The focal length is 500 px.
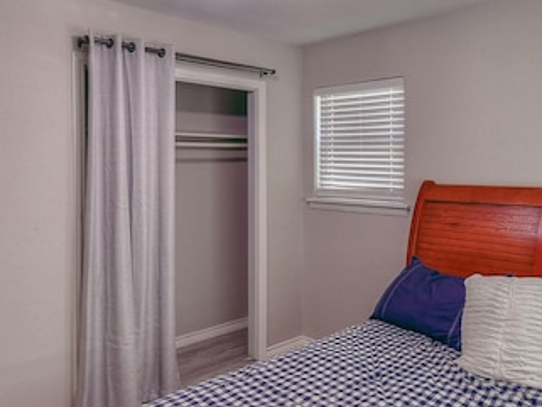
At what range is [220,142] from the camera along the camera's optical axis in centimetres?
452

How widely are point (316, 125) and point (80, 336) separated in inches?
86.2

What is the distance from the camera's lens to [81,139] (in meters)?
3.00

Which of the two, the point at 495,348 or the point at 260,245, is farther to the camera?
the point at 260,245

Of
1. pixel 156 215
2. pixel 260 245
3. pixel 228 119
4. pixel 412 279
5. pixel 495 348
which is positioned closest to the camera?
pixel 495 348

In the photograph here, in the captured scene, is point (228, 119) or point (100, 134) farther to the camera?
point (228, 119)

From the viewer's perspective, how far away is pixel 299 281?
4.16m

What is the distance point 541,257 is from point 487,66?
115 cm

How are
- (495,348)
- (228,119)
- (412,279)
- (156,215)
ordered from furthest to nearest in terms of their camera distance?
(228,119) > (156,215) > (412,279) > (495,348)

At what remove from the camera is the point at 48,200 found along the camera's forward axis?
2900mm

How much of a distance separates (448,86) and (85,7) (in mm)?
2189

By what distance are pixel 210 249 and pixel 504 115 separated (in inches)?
109

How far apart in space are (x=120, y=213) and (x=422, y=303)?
177cm

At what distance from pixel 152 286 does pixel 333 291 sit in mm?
1398

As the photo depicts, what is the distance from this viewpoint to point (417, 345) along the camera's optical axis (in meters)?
2.36

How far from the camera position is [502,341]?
6.41ft

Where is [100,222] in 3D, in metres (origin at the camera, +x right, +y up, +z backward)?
(-0.94, -0.10, -2.98)

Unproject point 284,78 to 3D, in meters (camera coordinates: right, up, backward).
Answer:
(0.12, 0.99, -3.94)

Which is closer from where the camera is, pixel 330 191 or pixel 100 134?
pixel 100 134

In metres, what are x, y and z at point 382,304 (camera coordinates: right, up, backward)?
(0.63, -0.56, -2.75)

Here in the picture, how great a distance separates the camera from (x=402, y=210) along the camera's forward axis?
3.33m

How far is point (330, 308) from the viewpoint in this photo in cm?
394

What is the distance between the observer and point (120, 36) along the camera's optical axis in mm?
2969
